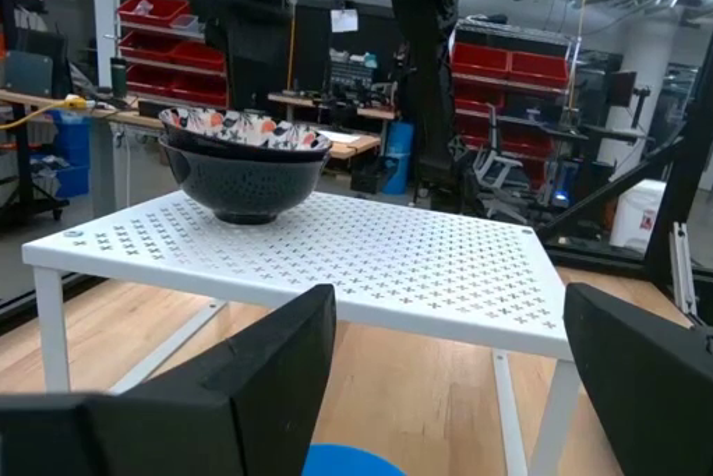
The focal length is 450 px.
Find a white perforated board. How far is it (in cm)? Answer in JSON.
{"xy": [448, 275], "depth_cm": 29.2}
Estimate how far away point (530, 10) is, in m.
3.469
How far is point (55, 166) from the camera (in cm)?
258.9
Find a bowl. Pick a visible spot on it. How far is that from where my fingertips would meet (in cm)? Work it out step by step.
Where the fingertips would meet: at (455, 308), depth ≈ 11.0 cm
Bowl: at (247, 189), depth ≈ 29.9 cm
Ahead = object depth - fingertip depth = 29.9 - 11.0 = 18.9 cm
Right of the fingertips ≈ -12.0 cm
Down from the fingertips ≈ -4.6 cm
Distance = sqrt(ahead^2 + right^2 + down^2) = sqrt(18.9^2 + (-12.0)^2 + (-4.6)^2) = 22.9 cm
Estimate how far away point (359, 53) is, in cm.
343.9
